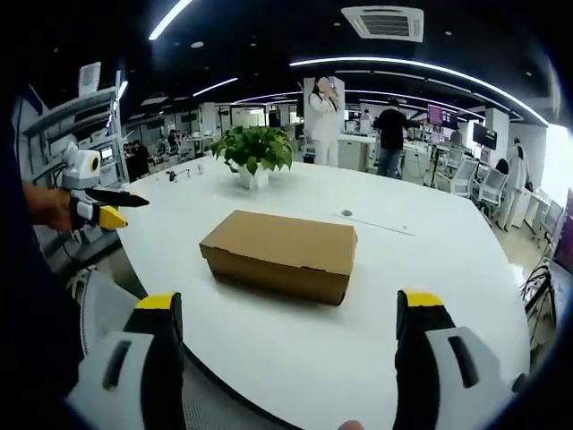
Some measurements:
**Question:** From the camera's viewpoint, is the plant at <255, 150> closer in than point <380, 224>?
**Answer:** no

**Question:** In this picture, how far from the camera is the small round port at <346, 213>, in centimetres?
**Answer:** 63.7 cm

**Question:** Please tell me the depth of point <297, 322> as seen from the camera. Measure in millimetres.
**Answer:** 291 mm

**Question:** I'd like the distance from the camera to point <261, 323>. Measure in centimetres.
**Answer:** 29.0 cm

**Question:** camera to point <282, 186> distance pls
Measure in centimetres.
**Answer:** 89.3 cm

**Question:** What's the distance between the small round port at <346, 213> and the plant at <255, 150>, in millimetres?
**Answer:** 447 mm

